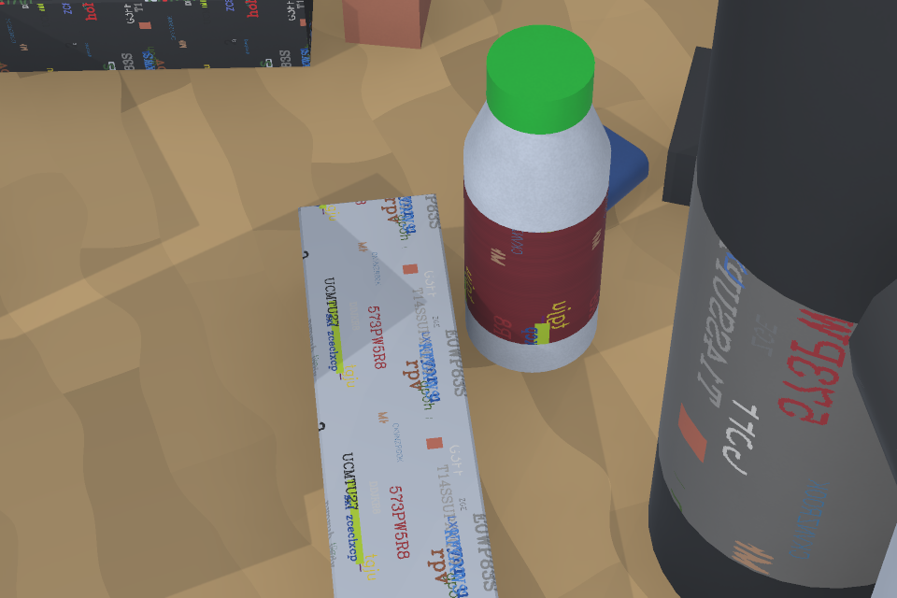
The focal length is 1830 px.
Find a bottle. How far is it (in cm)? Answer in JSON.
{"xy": [535, 203], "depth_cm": 52.0}
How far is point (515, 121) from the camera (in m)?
0.505
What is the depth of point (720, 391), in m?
0.450
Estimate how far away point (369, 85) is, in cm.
66.4
